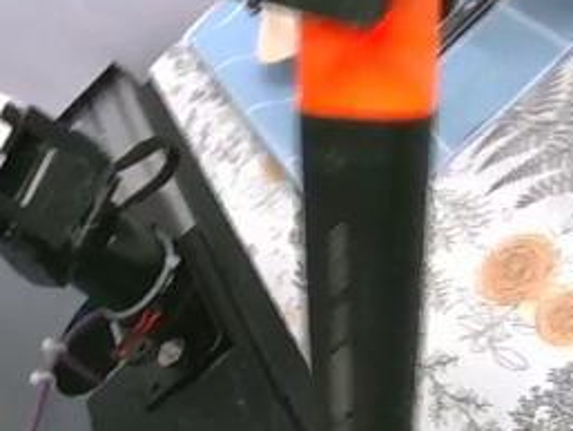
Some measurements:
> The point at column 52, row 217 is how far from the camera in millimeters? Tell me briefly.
Close to 502 millimeters.
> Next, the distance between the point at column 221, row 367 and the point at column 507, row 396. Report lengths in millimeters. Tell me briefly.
It comes to 191 millimeters.
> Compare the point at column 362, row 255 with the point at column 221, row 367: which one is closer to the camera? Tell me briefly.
The nearer one is the point at column 362, row 255.
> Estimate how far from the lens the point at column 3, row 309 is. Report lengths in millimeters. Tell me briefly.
Approximately 727 millimeters.
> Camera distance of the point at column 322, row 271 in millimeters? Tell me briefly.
It's roughly 165 millimeters from the lens.
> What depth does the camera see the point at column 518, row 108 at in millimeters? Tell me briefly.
Estimated at 483 millimeters.
